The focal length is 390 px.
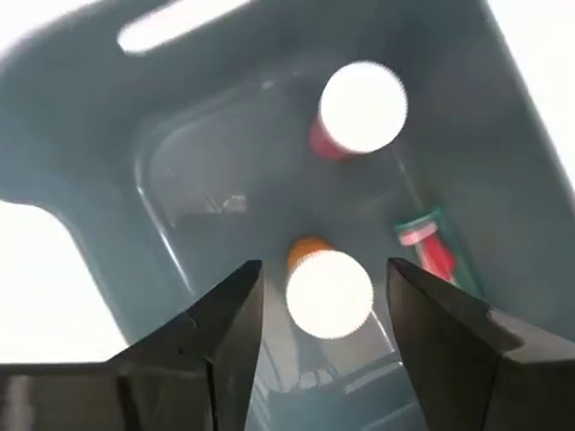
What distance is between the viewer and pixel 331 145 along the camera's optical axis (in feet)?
0.44

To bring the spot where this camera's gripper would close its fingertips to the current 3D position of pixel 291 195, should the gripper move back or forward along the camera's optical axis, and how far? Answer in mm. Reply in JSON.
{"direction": "forward", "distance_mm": 71}

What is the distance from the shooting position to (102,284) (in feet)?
0.43

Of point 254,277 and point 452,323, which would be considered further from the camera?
point 254,277

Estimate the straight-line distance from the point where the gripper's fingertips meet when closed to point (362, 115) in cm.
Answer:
5.1

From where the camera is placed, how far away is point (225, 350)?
0.216 ft

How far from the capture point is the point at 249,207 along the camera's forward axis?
0.18 metres

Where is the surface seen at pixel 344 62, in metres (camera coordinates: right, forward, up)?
(0.026, 0.173, 0.068)

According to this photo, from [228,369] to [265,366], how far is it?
4.86 inches

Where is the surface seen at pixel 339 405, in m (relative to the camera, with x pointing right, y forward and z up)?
(0.025, 0.184, -0.090)

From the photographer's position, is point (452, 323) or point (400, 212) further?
point (400, 212)

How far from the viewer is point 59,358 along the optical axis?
182 mm

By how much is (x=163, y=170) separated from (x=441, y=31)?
0.12 metres

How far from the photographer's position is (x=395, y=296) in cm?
9.8

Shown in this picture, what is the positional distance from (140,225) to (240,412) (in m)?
0.11

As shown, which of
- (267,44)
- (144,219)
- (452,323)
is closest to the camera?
(452,323)

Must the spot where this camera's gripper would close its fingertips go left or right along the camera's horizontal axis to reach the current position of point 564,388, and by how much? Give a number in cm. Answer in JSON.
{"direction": "right", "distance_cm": 2.1}

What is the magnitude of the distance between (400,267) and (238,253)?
0.10m

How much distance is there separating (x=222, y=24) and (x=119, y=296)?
0.10 meters

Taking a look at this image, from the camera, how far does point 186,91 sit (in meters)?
0.15

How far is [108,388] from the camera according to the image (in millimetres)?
36

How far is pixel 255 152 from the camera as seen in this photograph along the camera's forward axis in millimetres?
177

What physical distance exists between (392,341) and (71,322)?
151 mm

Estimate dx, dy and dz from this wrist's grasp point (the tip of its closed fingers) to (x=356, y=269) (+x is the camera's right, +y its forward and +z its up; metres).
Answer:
(0.009, 0.012, 0.001)

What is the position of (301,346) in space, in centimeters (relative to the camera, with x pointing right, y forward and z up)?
(0.7, 18.3, -6.2)

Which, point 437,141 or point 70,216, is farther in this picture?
point 437,141

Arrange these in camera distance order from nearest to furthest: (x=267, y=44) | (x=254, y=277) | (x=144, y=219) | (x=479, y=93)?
(x=254, y=277) → (x=479, y=93) → (x=267, y=44) → (x=144, y=219)
